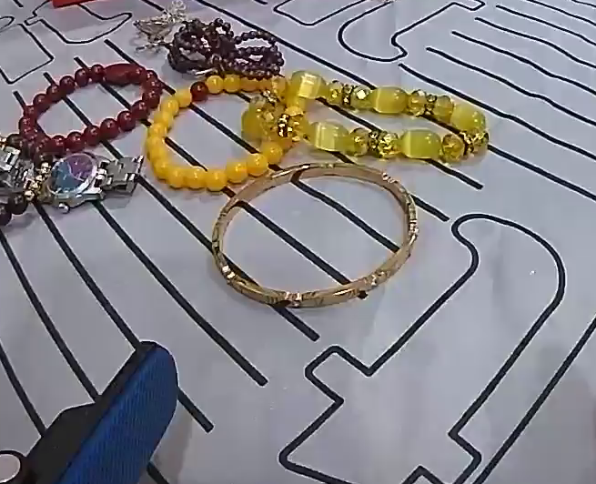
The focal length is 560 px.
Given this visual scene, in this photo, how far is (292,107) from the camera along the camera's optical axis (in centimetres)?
20.5

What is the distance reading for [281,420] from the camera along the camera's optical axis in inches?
5.21

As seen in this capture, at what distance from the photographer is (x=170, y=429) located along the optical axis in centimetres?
13.4

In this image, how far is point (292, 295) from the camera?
6.08 inches

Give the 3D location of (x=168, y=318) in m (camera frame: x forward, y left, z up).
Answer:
(0.157, 0.037, -0.022)

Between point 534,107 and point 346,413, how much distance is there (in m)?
0.137

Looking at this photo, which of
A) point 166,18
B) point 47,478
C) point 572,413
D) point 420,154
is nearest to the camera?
point 47,478

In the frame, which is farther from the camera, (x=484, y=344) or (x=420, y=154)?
(x=420, y=154)

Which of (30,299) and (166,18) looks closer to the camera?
(30,299)

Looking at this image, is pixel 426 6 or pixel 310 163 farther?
pixel 426 6

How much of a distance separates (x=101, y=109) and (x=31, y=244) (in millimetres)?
76

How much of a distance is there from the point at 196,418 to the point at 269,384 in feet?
0.068

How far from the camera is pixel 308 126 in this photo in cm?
19.2

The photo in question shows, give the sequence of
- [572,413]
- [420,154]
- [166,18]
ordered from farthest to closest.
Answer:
[166,18] > [420,154] > [572,413]

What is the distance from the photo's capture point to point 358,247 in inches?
6.50

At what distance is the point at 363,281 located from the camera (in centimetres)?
15.5

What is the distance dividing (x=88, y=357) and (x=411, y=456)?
3.56 inches

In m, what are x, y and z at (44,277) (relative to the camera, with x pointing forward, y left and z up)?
(0.171, 0.083, -0.013)

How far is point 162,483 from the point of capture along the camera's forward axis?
0.409 feet

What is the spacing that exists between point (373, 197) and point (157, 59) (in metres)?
0.138

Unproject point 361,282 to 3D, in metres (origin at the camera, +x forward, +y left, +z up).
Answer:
(0.154, -0.017, -0.011)

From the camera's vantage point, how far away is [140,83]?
9.34 inches

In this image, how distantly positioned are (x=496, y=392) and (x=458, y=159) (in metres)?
0.086
